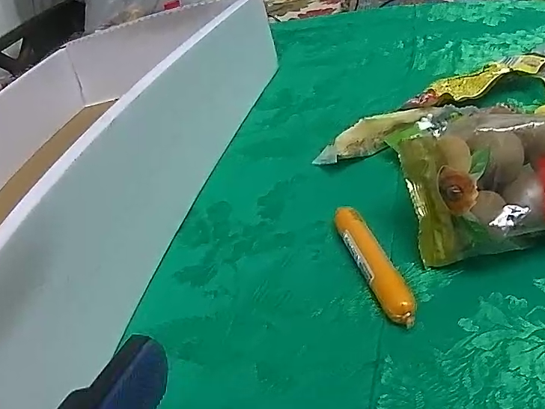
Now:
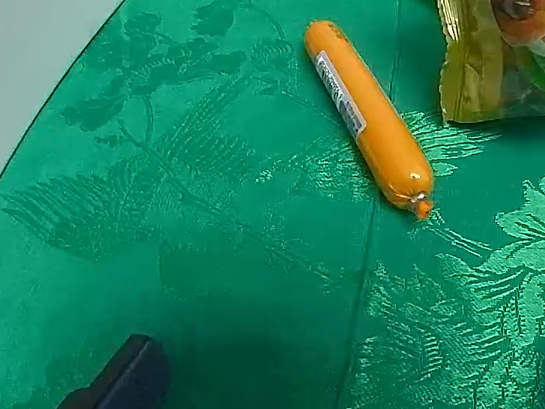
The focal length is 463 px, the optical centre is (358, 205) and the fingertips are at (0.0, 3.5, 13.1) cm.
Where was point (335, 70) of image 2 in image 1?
[355, 243]
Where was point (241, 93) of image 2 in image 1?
[297, 260]
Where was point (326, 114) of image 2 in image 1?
[352, 270]
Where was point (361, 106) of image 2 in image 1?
[372, 264]
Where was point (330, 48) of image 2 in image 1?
[351, 227]
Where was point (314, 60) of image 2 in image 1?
[342, 235]
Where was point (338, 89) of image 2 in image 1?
[357, 255]
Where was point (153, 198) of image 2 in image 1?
[247, 330]
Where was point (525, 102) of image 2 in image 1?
[475, 247]
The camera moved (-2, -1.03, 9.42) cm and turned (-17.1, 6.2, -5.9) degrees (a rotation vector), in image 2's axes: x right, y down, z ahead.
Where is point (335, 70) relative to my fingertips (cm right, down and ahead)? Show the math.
Same point in image 1: (355, 243)
Lens distortion: too large to triangulate
Depth by eye ≈ 15.5 cm
Right of the camera ≈ -0.8 cm
Down from the camera ≈ -4.7 cm
Offset = (right, down, depth) - fingertips = (-0.8, -4.7, 15.5) - (0.0, 3.5, 13.1) = (-0.8, -8.2, 2.4) cm
Is that point where the fingertips would close? no
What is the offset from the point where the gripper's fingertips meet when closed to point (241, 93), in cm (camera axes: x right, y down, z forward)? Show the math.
Same point in image 1: (297, 260)
Lens distortion: too large to triangulate
Depth by eye ≈ 16.9 cm
Right of the camera ≈ -4.5 cm
Down from the camera ≈ -4.3 cm
Offset = (right, down, depth) - fingertips = (-4.5, -4.3, 16.9) - (0.0, 3.5, 13.1) = (-4.5, -7.8, 3.8) cm
Is that point where the fingertips would close? no
